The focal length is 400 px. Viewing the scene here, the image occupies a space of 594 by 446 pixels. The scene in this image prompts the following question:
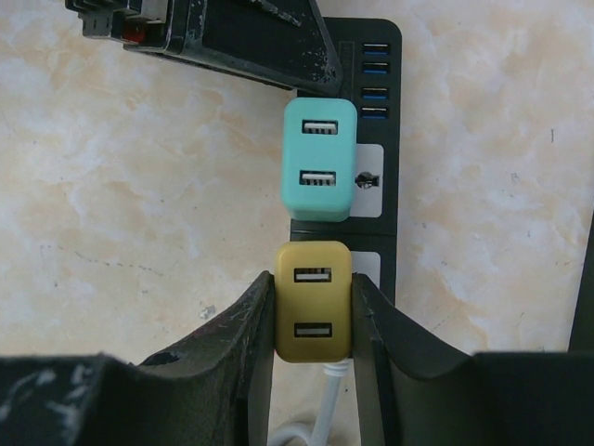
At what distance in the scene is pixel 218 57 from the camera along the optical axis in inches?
5.38

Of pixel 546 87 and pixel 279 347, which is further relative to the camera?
pixel 546 87

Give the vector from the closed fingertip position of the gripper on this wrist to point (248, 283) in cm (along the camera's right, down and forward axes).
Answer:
(-3.3, 1.0, 6.5)

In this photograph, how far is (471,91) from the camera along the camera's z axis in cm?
21.1

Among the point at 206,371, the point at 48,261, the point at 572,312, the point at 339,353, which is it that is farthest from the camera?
the point at 48,261

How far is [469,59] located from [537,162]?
0.219 ft

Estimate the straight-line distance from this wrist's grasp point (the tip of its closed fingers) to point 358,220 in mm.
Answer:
42

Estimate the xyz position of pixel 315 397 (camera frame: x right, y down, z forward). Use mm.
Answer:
(10, 90, 206)

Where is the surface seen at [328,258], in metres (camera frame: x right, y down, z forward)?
(0.010, 0.012, 0.130)

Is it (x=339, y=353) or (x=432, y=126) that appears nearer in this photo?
(x=339, y=353)

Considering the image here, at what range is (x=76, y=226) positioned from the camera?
0.735ft

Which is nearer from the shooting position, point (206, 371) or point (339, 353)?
point (206, 371)

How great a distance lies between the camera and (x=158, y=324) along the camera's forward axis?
216 mm

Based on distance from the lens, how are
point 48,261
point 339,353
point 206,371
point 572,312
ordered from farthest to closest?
point 48,261 > point 572,312 > point 339,353 > point 206,371

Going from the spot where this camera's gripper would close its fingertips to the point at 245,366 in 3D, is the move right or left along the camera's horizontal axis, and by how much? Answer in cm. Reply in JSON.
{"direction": "left", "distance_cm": 1.7}

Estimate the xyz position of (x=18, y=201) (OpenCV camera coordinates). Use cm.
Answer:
(-15.0, -1.2, 22.8)

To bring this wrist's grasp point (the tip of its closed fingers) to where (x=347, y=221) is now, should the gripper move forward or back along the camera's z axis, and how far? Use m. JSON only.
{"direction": "forward", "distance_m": 0.030}

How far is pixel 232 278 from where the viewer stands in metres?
0.215

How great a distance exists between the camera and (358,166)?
0.594 feet

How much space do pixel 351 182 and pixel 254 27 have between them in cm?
6.5

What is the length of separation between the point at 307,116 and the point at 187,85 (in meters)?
0.114

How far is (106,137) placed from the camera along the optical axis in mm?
226

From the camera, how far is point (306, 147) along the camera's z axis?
13.8 centimetres

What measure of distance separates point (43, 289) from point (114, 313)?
0.135 ft

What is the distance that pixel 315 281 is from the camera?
13.1 centimetres

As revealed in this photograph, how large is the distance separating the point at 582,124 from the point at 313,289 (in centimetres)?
18.2

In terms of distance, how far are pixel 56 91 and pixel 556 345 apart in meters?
0.302
